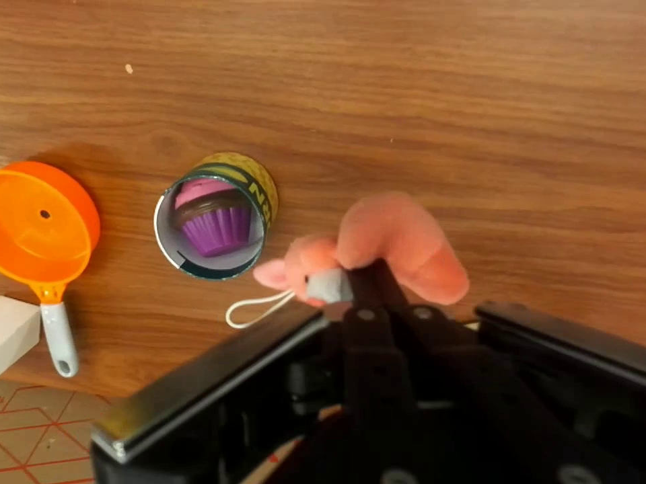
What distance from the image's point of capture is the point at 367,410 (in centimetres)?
8.5

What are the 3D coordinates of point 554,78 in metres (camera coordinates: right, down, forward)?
(0.127, -0.090, 0.284)

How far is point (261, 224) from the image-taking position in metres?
0.278

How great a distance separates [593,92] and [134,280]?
31.6cm

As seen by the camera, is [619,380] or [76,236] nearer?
[619,380]

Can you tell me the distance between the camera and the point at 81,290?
1.185 feet

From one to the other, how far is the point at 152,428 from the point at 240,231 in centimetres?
20.2

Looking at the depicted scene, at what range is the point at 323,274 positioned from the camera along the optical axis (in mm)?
172

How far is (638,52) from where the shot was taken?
276mm

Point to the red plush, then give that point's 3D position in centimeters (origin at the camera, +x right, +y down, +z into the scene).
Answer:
[393, 234], at (2.4, -0.2, 17.0)

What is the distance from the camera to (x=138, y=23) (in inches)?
11.24

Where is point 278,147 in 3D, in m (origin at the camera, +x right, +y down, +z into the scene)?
(-0.028, -0.060, 0.309)

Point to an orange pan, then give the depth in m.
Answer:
[28,222], 0.336 m

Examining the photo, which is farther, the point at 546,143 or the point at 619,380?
the point at 546,143

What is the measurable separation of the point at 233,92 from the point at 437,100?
12.1 centimetres

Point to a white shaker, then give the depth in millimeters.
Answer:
(3, 333), 334 millimeters

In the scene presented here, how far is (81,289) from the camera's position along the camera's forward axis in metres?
0.361

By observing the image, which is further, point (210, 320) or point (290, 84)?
point (210, 320)

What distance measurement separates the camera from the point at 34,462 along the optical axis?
377mm

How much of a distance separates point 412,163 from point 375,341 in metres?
0.212
